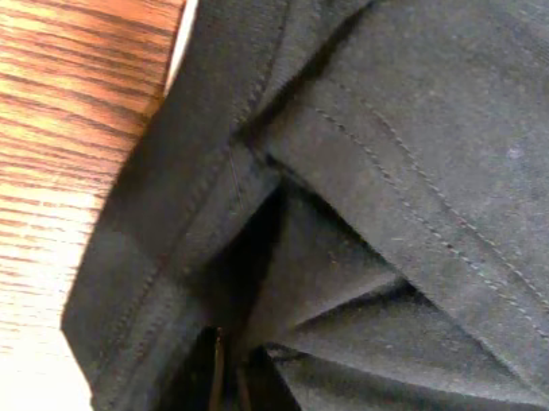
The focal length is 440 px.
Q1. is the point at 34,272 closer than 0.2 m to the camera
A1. yes

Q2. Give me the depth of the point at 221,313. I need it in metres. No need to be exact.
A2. ~0.10 m

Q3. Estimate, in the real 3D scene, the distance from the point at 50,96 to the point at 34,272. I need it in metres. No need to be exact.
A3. ~0.05 m

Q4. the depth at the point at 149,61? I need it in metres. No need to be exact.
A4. ~0.10 m

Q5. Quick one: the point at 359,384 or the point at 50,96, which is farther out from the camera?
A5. the point at 359,384

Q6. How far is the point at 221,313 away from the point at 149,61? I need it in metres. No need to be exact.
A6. ~0.06 m

